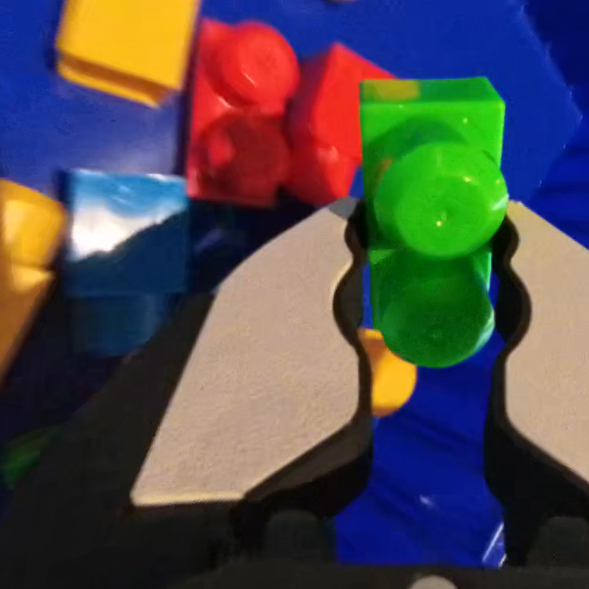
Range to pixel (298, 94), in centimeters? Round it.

21cm

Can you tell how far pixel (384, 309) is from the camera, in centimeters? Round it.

12cm

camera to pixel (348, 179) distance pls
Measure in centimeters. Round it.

21cm

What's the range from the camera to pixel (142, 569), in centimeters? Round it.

7cm

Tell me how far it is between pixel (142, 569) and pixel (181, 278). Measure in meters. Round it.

0.13m

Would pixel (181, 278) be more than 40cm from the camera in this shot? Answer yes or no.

no

